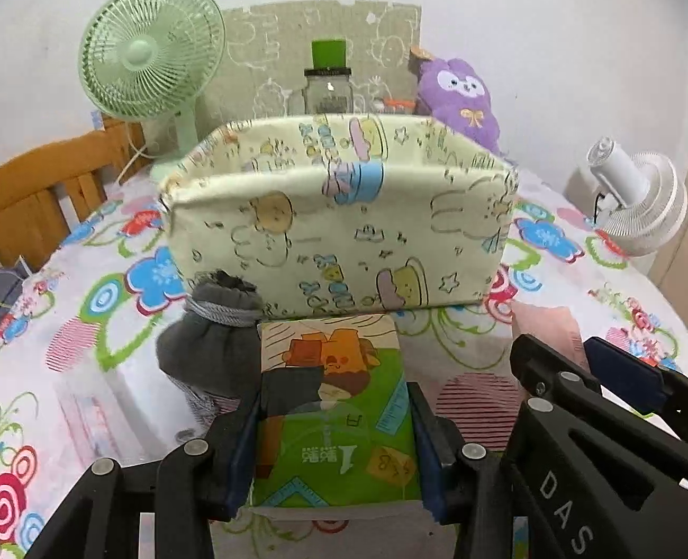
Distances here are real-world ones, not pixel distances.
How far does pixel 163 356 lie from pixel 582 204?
1.004 metres

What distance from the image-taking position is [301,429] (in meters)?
0.089

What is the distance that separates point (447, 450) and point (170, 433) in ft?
0.463

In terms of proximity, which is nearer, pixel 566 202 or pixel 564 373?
pixel 564 373

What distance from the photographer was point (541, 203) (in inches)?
14.43

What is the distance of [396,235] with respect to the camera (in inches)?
6.75

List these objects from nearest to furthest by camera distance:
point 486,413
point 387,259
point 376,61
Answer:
point 486,413, point 387,259, point 376,61

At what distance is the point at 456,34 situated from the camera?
47.9 cm

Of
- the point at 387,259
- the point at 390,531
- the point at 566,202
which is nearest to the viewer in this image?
the point at 390,531

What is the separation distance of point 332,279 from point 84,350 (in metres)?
0.191

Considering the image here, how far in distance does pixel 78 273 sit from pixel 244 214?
9.79 inches

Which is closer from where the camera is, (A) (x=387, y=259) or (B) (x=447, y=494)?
(B) (x=447, y=494)

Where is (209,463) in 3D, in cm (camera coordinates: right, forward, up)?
(-3.3, 6.6, -4.5)

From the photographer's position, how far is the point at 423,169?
14.9 centimetres

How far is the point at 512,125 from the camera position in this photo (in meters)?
0.602

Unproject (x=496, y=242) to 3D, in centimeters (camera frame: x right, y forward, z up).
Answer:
(9.2, 18.1, 2.3)

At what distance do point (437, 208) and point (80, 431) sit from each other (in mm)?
241

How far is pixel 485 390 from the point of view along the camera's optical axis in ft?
0.531

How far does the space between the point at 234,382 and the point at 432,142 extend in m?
0.245

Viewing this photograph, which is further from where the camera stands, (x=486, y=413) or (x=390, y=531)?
(x=486, y=413)

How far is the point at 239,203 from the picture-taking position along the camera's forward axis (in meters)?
0.146

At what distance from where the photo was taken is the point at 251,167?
278mm

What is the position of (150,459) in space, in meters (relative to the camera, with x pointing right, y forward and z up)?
(-0.096, 0.122, -0.088)
